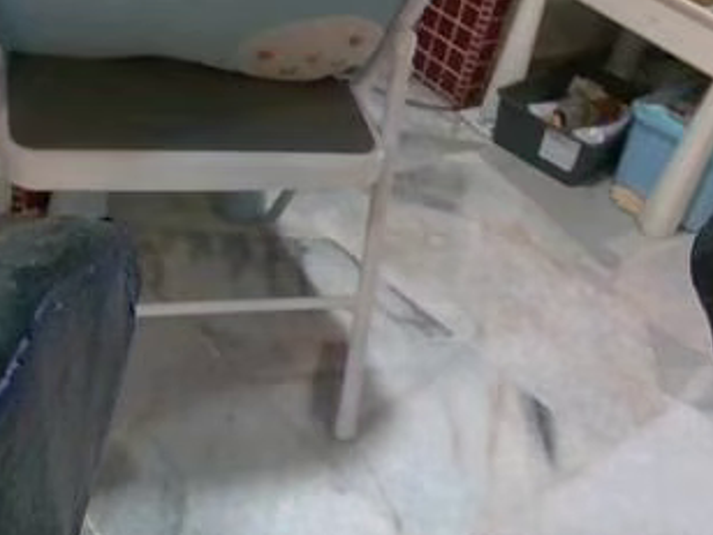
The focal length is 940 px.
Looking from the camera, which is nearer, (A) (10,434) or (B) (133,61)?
(A) (10,434)

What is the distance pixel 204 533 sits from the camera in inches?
40.78

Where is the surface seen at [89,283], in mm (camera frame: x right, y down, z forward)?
(-23, 1, 82)

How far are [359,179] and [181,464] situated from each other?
1.299 feet

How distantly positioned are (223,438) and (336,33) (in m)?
0.502

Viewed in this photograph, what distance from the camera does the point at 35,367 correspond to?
0.071 meters

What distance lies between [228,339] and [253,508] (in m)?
0.266

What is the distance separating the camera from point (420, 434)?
1.208 m

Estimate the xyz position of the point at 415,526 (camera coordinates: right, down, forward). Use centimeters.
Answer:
(6.7, 29.4, 109.7)

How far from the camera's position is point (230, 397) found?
1191 millimetres

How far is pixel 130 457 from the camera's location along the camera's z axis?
1090 mm

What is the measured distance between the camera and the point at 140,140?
0.884 m

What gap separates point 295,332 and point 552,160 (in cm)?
69.6

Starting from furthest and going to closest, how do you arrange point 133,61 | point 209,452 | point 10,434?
point 209,452, point 133,61, point 10,434

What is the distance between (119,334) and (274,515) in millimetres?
1013

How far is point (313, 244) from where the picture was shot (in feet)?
4.793

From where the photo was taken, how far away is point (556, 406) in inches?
51.01

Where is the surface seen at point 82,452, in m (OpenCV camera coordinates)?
(-0.025, 0.017, 0.086)

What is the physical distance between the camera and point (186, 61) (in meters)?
0.978

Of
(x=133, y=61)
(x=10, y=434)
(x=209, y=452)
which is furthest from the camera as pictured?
(x=209, y=452)

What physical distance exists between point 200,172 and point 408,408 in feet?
1.579
